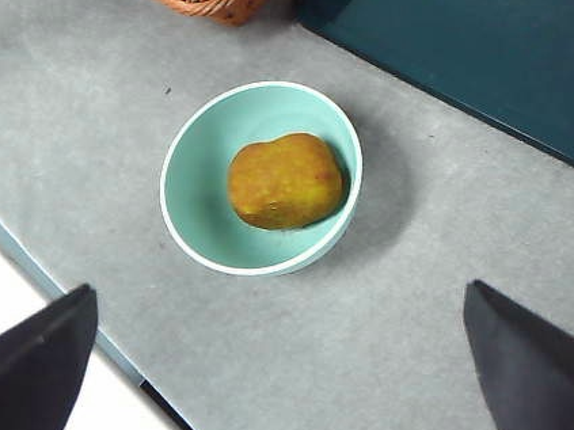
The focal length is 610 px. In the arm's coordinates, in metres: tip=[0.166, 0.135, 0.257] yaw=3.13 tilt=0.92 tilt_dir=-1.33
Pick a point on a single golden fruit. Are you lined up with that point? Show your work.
Single golden fruit: at (284, 179)
Where the gripper would land if lowered vertically: (416, 424)
Error right in the picture ≈ -0.056 m
Error up in the picture ≈ 0.123 m
Picture right, in the arm's axes = (cos(yaw), sin(yaw)) = (cos(3.13), sin(3.13)) = (-1.000, 0.012)
Picture up, in the arm's axes = (-sin(yaw), cos(yaw)) = (-0.012, -1.000)
Move = error right × picture right + error up × picture up = -0.056 × (-1.000, 0.012) + 0.123 × (-0.012, -1.000) = (0.055, -0.124) m
Target = tip + move = (0.166, 0.135) + (0.055, -0.124) = (0.221, 0.011) m
Length of the move = √(0.055² + (-0.124)²) = 0.136 m
Lined up (within 0.02 m)? 0.136 ≥ 0.02, so no
